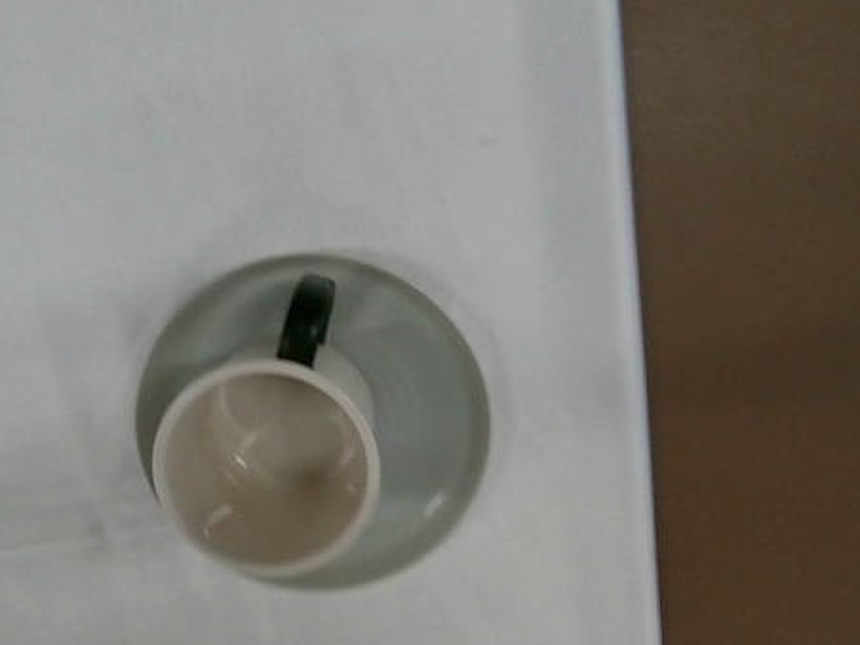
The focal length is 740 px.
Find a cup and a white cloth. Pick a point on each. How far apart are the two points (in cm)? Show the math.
Cup: at (265, 448), depth ≈ 37.7 cm
White cloth: at (134, 120), depth ≈ 33.7 cm
Gap across the image ≈ 16.2 cm
Depth gap = 37.7 − 33.7 = 4.0 cm
Straight-line distance = √(gap across the image² + depth gap²) = √(16.2² + 4.0²) = 16.7 cm
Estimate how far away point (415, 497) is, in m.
0.388
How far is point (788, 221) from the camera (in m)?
0.359
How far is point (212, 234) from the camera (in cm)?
35.2
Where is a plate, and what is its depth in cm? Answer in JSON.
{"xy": [413, 354], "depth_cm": 36.8}
